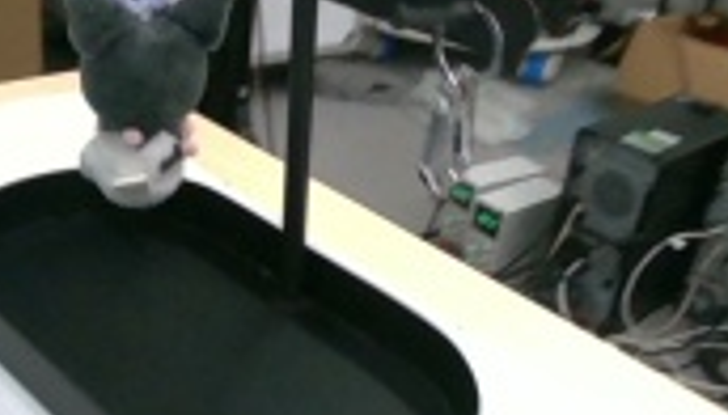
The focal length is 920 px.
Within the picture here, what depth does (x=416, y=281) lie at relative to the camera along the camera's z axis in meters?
0.56

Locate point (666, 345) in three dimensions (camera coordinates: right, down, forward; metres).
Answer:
(0.542, 0.249, 1.670)

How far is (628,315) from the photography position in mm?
1708

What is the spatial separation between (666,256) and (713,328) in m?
0.17

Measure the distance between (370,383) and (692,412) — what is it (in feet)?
0.57

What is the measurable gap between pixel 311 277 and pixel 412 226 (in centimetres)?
155.4

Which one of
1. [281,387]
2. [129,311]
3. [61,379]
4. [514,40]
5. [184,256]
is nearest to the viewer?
[514,40]

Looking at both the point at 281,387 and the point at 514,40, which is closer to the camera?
the point at 514,40

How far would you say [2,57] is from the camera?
2.17 meters

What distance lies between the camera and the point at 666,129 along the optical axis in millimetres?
1684

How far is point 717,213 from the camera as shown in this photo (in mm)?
1709

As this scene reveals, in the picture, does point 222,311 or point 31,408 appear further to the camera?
point 222,311

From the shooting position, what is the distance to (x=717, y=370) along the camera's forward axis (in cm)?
164.8

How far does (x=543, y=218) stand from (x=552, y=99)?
3.571 ft

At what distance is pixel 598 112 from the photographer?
2.80 metres

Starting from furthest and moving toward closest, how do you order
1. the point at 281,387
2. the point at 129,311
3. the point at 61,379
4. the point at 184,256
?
the point at 184,256 > the point at 129,311 > the point at 281,387 > the point at 61,379

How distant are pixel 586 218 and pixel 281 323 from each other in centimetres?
128.4

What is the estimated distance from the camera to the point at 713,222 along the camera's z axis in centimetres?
172.2

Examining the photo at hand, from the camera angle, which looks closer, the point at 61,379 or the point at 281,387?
the point at 61,379

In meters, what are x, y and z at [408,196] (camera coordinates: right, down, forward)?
(0.102, -0.023, 2.155)

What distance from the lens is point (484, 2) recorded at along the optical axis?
0.32 m

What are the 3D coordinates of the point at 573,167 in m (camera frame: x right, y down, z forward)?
(0.372, -0.070, 1.663)

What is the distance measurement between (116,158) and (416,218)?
1599 millimetres
